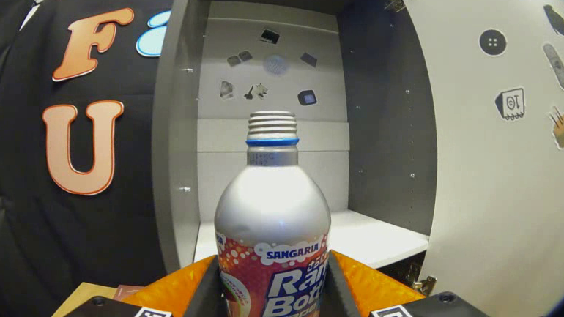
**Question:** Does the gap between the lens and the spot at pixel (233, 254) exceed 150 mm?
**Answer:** No.

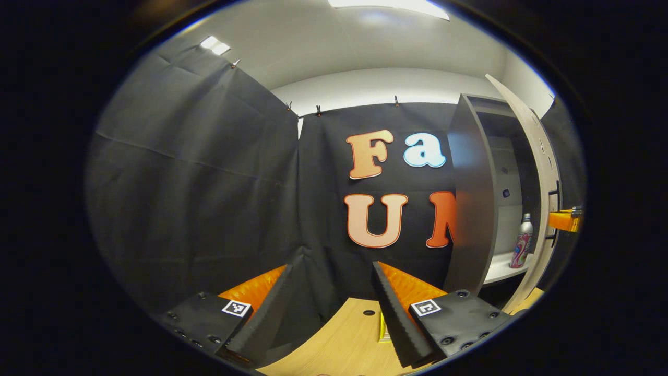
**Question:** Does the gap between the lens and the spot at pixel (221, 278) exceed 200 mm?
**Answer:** Yes.

